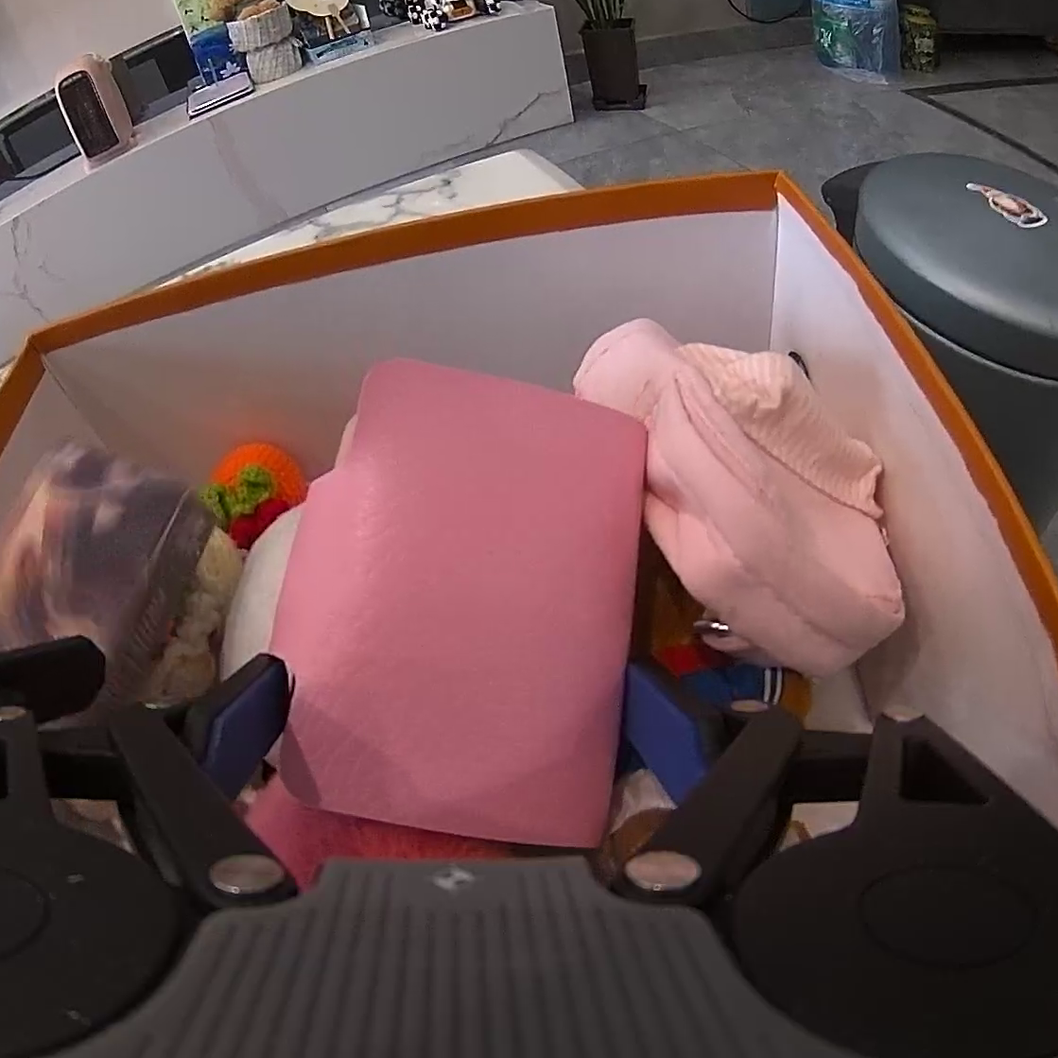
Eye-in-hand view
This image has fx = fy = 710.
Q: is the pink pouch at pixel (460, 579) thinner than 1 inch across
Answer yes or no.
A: no
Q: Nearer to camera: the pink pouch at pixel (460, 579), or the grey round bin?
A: the pink pouch
